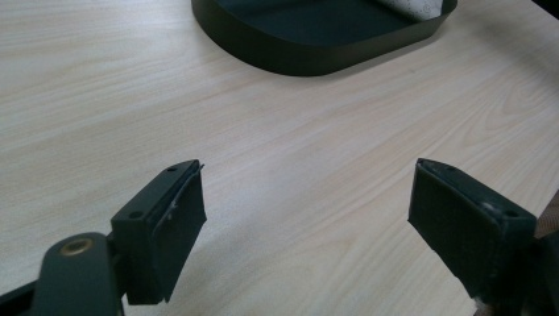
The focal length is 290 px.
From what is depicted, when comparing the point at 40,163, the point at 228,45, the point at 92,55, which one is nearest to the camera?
the point at 40,163

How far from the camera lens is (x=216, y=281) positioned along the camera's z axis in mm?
133

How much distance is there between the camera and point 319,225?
0.161 metres

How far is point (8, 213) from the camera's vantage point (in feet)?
0.408

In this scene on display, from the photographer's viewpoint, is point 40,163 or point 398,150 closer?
point 40,163

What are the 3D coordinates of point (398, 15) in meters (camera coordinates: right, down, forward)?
(0.129, -0.155, 0.307)

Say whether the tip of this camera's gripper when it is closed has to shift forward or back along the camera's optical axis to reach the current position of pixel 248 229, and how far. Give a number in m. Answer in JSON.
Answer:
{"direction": "forward", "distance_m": 0.035}

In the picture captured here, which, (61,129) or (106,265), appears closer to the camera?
(106,265)

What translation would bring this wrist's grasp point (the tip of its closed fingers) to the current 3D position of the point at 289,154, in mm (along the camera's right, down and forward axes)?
(-4, -10, 66)

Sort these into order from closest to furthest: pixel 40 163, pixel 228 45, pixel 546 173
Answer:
pixel 40 163 → pixel 228 45 → pixel 546 173

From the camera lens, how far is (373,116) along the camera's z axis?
21.8 centimetres

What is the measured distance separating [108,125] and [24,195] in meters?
0.050

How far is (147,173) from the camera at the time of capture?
150mm

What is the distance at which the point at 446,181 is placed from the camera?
0.081m

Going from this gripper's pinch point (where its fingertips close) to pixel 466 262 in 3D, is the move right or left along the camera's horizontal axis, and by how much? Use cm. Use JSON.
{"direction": "right", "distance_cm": 3.8}

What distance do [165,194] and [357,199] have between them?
130mm

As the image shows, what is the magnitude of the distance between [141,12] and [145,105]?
86 millimetres

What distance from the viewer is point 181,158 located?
0.159 meters

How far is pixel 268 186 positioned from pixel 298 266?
46 mm

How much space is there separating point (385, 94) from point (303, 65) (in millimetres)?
77

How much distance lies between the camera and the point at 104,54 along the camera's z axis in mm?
179

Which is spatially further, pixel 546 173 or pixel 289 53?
pixel 546 173

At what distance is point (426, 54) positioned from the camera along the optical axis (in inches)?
11.27

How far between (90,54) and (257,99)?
0.107m

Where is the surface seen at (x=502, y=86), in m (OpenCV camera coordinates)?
(0.233, -0.075, 0.296)

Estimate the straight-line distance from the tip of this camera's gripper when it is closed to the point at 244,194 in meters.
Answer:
0.055

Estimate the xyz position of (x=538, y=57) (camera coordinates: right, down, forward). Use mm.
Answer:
(325, -127, 357)
